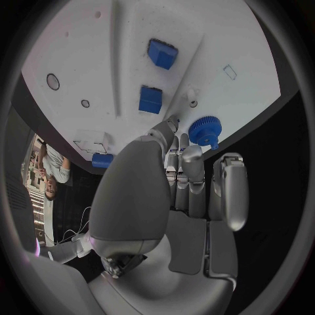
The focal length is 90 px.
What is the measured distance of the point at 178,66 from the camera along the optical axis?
0.062 metres

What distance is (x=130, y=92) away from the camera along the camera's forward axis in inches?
3.31

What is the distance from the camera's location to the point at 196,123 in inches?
5.34

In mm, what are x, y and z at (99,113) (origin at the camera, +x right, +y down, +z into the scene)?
(-80, -49, 101)

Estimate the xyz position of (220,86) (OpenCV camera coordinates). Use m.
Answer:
(0.073, -0.068, 0.079)

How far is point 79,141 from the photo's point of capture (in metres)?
0.131

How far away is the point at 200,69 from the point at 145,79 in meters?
0.055

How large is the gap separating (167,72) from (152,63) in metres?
0.015

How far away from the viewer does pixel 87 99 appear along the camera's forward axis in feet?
0.262

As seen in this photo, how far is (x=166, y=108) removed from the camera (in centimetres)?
10.4

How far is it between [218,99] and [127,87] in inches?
4.44

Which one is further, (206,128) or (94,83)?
(206,128)

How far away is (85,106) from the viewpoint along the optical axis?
87 millimetres

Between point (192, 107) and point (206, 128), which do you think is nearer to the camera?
point (192, 107)

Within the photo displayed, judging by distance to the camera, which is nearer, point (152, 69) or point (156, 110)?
point (152, 69)

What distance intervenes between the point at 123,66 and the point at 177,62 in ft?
0.165

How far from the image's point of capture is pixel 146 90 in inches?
3.09
